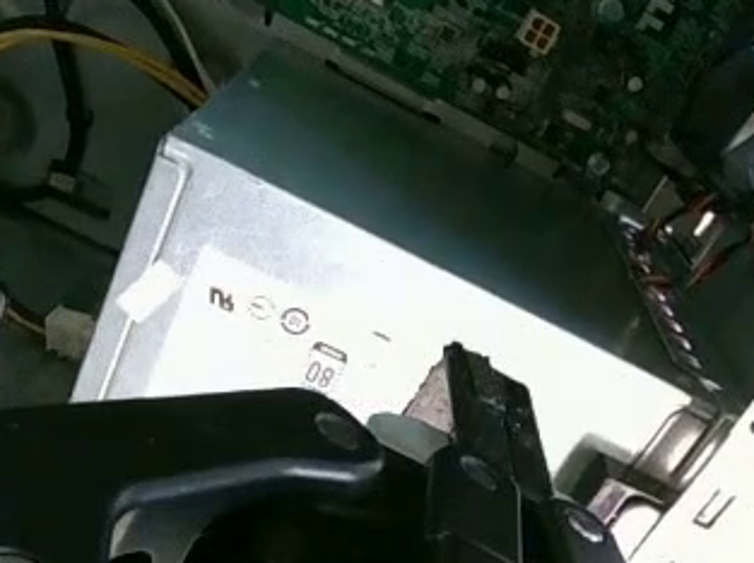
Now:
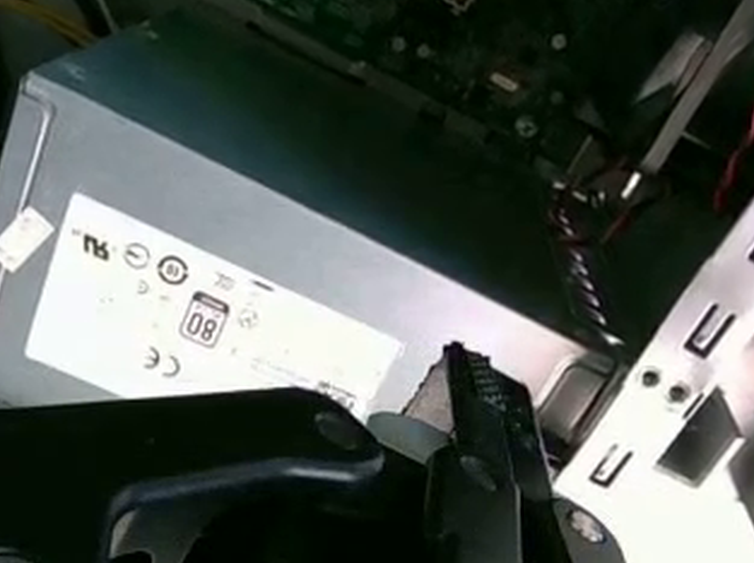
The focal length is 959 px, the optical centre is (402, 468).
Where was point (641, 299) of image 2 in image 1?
[733, 343]
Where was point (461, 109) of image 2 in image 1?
[535, 146]
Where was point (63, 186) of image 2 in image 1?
[194, 241]
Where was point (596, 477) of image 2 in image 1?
[699, 520]
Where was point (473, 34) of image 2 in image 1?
[549, 76]
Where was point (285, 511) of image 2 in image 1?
on the gripper
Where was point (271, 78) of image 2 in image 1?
[359, 121]
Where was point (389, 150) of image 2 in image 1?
[476, 192]
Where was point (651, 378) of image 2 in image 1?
out of view
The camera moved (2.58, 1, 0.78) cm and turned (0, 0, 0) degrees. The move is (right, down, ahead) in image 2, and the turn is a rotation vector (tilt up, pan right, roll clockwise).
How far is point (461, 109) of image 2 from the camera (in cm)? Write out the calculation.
In image 1: (535, 146)
Lens distortion: small
With the camera's turn undone = (535, 146) rotated by (0, 0, 0) degrees = (535, 146)
Parallax in x = 535 - 461 = 74 px
Pixels from centre = 535 - 402 = 133 px
Depth = (focal length * move right - pixels from centre * move ahead) / parallax = (959 * 2.58 - 133 * 0.78) / 74 = (2474.22 - 103.74) / 74 = 2370.48 / 74 = 32.0 cm
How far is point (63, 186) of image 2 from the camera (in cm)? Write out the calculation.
In image 1: (194, 241)
Lens distortion: small
With the camera's turn undone = (194, 241) rotated by (0, 0, 0) degrees = (194, 241)
Parallax in x = 194 - 63 = 131 px
Pixels from centre = 194 - 402 = -208 px
Depth = (focal length * move right - pixels from centre * move ahead) / parallax = (959 * 2.58 - (-208) * 0.78) / 131 = (2474.22 - (-162.24)) / 131 = 2636.46 / 131 = 20.1 cm
